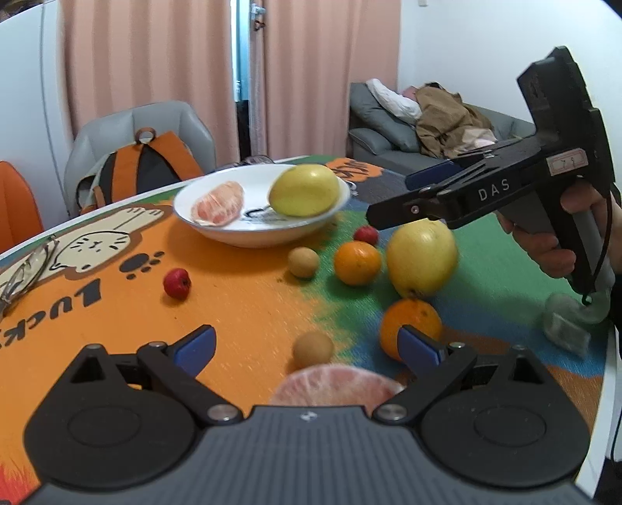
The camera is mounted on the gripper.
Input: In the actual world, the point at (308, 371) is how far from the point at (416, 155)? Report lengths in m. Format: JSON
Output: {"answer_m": 2.047}
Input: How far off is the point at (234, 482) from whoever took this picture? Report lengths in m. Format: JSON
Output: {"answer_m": 0.039}
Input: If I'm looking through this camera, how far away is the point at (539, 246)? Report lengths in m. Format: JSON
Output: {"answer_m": 0.163}
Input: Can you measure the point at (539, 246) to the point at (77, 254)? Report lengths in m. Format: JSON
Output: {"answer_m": 0.478}
